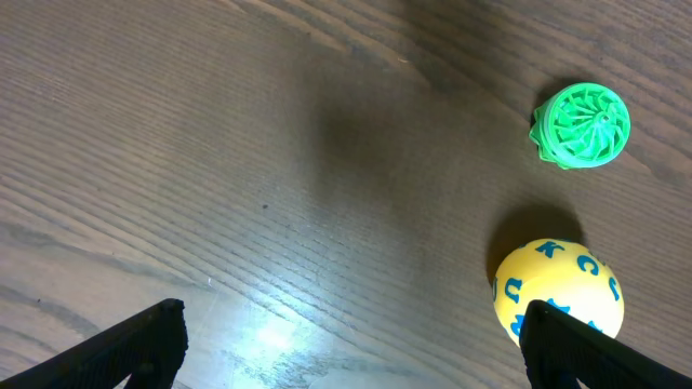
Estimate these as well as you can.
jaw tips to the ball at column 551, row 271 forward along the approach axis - 73 mm
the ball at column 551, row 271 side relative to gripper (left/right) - Right
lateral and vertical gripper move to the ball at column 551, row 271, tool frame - 105 mm right / 41 mm down
